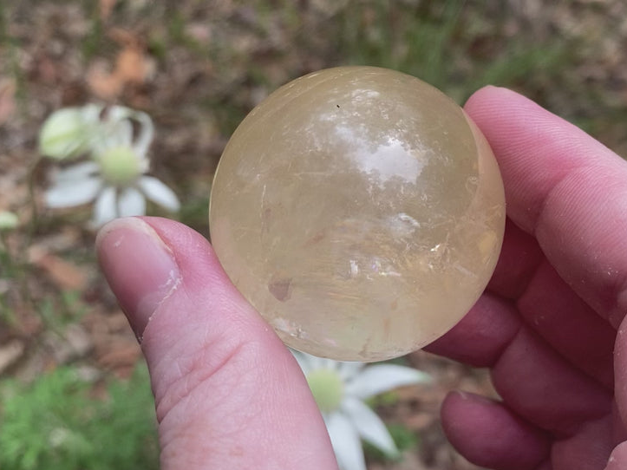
1. Looking at this photo, is the white flower at [352, 407] or the polished calcite sphere at [357, 213] farther from where the picture was taken?
1) the polished calcite sphere 2) the white flower
2
2. i need the depth for point [258, 423]
1) 21.2 centimetres 2) 11.7 centimetres
1
3. Distance from camera to point [189, 317]: does it exceed 49 centimetres?
1) Yes 2) No
2
4. Depth reading at point [550, 316]?
1) 61.2 centimetres 2) 131.1 centimetres 3) 28.6 centimetres
3
5. What is the depth value of point [486, 335]?
1) 30.0 centimetres 2) 104.6 centimetres 3) 195.4 centimetres 4) 56.0 centimetres
1
6. Based on this photo, what's the distance between the white flower at [352, 407] and the polished calcite sphere at [357, 213]?
1) 16.2 centimetres 2) 6.5 centimetres 3) 10.3 centimetres
3
7. Point [258, 423] and point [189, 317]: distance?
1) 4.2 centimetres 2) 2.5 centimetres
2
